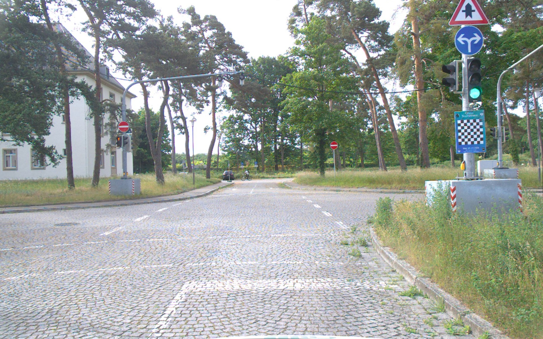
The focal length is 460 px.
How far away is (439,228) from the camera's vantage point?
22.1ft

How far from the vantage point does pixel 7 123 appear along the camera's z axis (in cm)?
2056

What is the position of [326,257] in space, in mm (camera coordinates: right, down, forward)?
(872, 1501, 7945)

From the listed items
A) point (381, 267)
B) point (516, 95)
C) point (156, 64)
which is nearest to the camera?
point (381, 267)

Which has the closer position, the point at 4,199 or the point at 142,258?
the point at 142,258

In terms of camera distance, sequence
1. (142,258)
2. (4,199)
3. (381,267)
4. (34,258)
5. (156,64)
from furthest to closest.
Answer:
(156,64), (4,199), (34,258), (142,258), (381,267)

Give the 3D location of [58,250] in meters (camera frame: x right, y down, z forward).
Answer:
(-4.63, 1.70, 9.74)

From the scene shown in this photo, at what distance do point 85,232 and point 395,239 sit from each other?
8.32 metres

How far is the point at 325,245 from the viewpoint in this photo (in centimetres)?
904

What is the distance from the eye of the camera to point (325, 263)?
7.36 meters

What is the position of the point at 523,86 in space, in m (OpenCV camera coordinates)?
(35.08, -10.84, 64.60)

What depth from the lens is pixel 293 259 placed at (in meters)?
7.69

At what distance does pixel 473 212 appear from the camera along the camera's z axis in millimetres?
8662

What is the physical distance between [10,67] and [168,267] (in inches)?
850

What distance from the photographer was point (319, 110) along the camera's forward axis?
37641 mm

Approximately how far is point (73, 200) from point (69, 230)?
11.5 meters

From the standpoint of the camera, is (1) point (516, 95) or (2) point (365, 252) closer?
(2) point (365, 252)

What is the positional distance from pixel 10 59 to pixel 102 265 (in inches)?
850

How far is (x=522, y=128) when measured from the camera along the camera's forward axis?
74.9 meters

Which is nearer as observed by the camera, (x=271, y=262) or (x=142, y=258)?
(x=271, y=262)

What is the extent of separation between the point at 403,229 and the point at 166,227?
22.6 feet

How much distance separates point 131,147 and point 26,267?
62.4ft

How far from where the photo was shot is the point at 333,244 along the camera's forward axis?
9.21 meters
